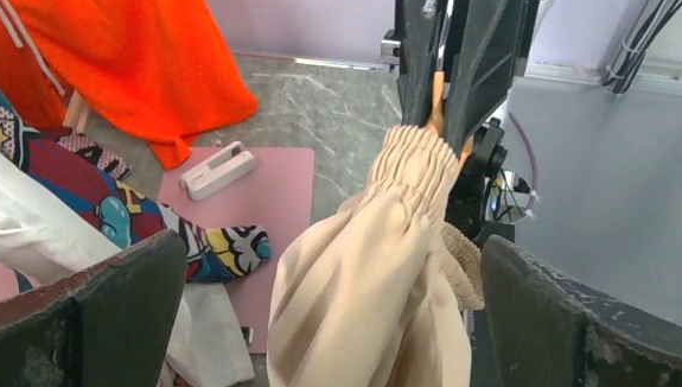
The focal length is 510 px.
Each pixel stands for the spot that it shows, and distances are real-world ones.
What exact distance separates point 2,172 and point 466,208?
1.648 feet

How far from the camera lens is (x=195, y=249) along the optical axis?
542 mm

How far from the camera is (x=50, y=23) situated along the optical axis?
0.64 m

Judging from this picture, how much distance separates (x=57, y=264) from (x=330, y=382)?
256 millimetres

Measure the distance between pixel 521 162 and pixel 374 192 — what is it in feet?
2.05

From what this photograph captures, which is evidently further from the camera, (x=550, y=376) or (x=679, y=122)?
(x=679, y=122)

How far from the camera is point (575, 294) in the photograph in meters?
0.10

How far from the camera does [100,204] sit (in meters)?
0.39

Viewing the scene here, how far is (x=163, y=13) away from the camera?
25.20 inches

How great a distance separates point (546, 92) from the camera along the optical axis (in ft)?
2.73

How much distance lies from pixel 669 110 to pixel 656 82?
63mm

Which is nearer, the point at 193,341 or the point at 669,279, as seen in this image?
the point at 193,341

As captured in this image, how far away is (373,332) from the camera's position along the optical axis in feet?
0.50

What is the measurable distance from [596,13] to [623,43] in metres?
0.06

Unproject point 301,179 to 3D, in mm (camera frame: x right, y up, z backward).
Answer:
(-56, 20, -740)

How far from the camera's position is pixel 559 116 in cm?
80.0

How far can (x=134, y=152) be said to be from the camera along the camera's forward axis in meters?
0.77

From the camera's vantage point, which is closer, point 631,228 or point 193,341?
point 193,341

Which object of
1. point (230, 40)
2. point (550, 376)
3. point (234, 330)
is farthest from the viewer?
point (230, 40)

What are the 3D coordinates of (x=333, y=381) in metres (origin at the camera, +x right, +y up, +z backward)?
(-0.002, -0.052, -0.143)

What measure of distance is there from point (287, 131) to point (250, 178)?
104 millimetres

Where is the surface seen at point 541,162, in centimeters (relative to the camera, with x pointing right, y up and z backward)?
(29.7, 4.7, -74.9)

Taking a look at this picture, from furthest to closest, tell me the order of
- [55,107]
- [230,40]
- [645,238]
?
[230,40] → [55,107] → [645,238]
